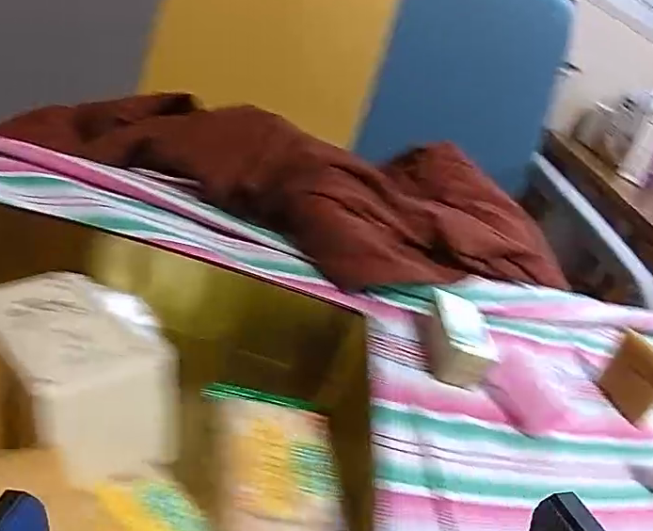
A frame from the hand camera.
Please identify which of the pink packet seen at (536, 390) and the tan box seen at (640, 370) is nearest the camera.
The pink packet
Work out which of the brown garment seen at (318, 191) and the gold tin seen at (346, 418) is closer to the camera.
The gold tin
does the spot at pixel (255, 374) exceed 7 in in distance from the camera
Yes
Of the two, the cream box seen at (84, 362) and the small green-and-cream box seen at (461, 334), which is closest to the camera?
The cream box
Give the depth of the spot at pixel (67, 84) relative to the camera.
About 34.5 in
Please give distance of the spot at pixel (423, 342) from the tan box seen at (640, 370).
About 8.2 in
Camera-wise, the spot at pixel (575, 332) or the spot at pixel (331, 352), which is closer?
The spot at pixel (331, 352)
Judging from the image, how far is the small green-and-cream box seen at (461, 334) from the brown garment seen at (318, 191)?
About 6.0 in
